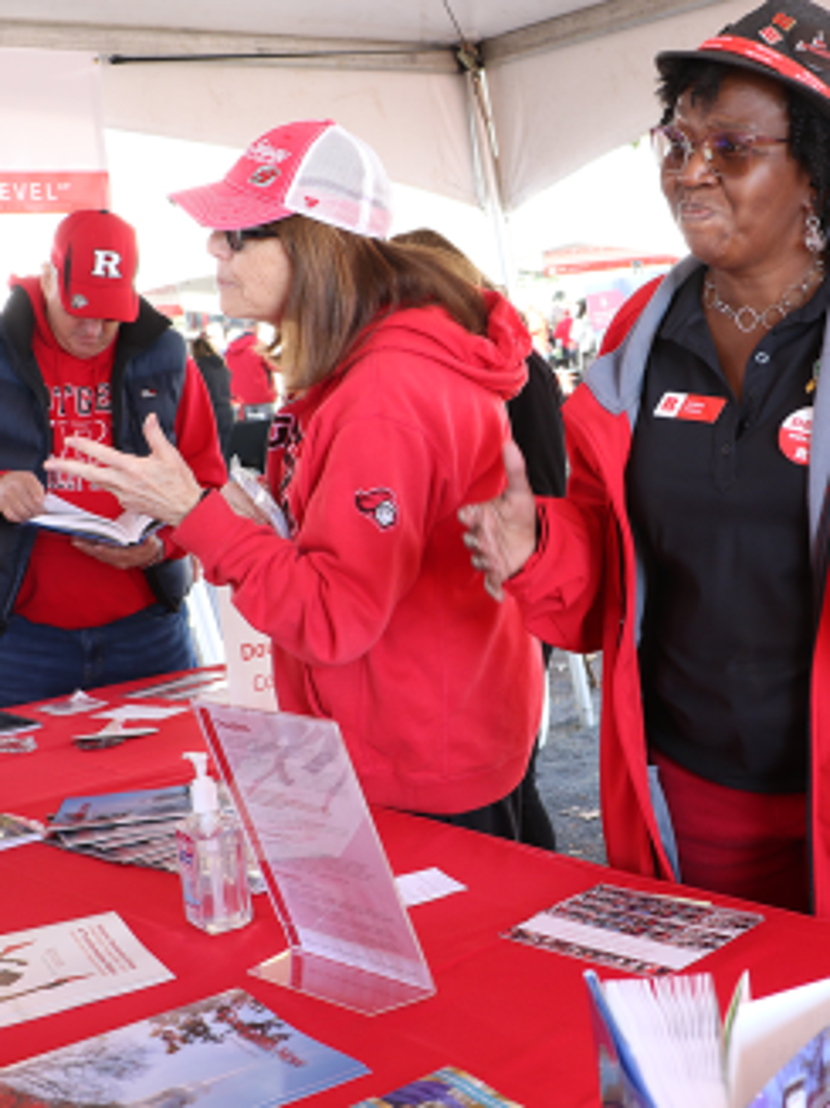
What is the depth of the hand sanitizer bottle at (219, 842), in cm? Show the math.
Endpoints: (203, 753), (218, 933)
Physical size ~ 21.9 cm
Size in the image = sqrt((218 - 203)**2 + (933 - 753)**2) = 181 px
Focal length ~ 1370 px
Depth = focal length * physical size / size in the image = 1370 * 21.9 / 181 = 165.8 cm
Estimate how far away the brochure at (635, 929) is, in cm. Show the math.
Endpoints: (510, 936), (762, 921)
Physical size ~ 28.4 cm
Size in the image = sqrt((762 - 510)**2 + (936 - 921)**2) = 252 px
Depth = focal length * physical size / size in the image = 1370 * 28.4 / 252 = 154.4 cm
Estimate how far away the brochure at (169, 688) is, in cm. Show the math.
Endpoints: (131, 699), (223, 670)
Physical size ~ 21.3 cm
Size in the image = sqrt((223 - 131)**2 + (699 - 670)**2) = 96 px
Depth = focal length * physical size / size in the image = 1370 * 21.3 / 96 = 304.0 cm
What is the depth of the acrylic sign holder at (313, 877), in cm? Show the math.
Endpoints: (258, 709), (359, 1012)
Physical size ~ 33.9 cm
Size in the image = sqrt((359 - 258)**2 + (1012 - 709)**2) = 319 px
Depth = focal length * physical size / size in the image = 1370 * 33.9 / 319 = 145.6 cm
